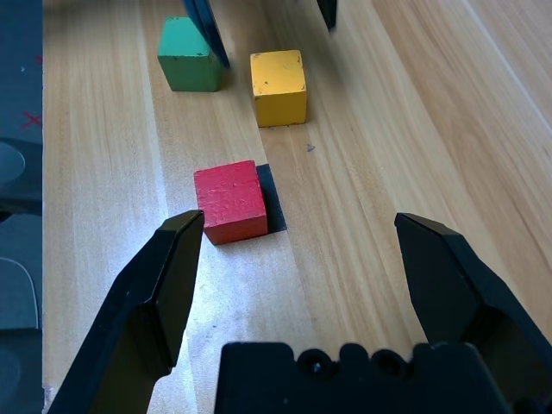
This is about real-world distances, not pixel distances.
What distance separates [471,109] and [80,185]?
1.044 feet

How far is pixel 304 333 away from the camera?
214mm

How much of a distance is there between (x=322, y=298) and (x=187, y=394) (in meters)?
0.100

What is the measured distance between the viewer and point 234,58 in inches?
12.21

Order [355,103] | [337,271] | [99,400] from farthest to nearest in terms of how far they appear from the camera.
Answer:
[355,103], [337,271], [99,400]

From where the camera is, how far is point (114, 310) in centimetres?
7.7

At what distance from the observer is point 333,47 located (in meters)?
0.312

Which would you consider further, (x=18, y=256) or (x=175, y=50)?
(x=18, y=256)

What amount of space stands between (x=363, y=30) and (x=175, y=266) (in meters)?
0.311

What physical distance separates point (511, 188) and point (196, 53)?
0.256 m

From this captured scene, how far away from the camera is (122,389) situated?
0.232ft

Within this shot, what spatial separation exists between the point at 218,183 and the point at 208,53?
11.2 cm

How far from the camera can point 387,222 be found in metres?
0.241

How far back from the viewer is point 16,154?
377 millimetres

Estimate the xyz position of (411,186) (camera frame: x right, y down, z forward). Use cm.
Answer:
(10.4, -1.5, 25.2)

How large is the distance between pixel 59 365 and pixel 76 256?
70 millimetres

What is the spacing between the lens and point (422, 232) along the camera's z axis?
0.110m

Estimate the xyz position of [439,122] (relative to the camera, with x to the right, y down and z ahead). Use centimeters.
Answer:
(13.6, -6.8, 27.4)

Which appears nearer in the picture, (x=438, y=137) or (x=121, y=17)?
(x=438, y=137)

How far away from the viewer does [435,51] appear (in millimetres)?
305

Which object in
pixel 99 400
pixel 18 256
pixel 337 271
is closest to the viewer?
pixel 99 400

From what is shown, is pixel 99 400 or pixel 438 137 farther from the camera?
pixel 438 137

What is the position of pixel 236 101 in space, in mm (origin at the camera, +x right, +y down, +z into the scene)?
(-29, -90, 290)
